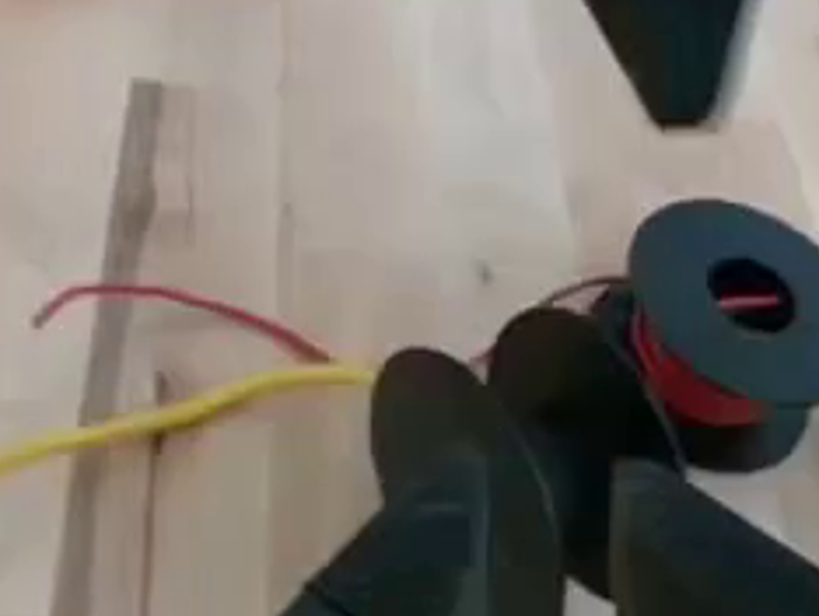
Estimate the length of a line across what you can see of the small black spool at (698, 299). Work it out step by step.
Actual span: about 6.3 cm
Edge pixels: (633, 234), (811, 412)
Span in the image = sqrt((811 - 633)^2 + (412 - 234)^2) = 252 px
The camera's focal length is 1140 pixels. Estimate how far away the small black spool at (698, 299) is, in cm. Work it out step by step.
Depth = focal length * actual span / span in the image = 1140 * 6.3 / 252 = 28.5 cm
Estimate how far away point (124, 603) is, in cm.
23.6
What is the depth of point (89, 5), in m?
0.345
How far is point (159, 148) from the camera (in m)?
0.316
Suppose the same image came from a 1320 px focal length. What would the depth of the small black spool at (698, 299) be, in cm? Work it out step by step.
Depth = focal length * actual span / span in the image = 1320 * 6.3 / 252 = 33.0 cm
